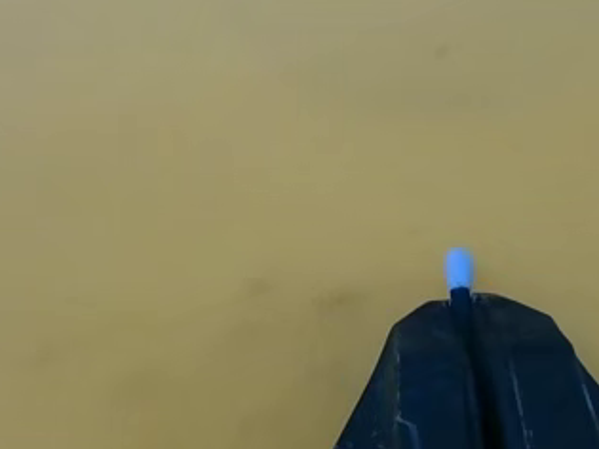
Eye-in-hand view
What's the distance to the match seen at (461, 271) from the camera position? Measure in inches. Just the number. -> 4.2
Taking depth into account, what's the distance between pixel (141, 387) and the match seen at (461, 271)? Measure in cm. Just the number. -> 4.7
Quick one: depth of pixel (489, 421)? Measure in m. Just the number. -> 0.070
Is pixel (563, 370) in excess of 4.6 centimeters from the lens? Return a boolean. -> True
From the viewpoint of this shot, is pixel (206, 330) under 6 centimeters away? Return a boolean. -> False
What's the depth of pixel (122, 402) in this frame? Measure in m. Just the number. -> 0.099
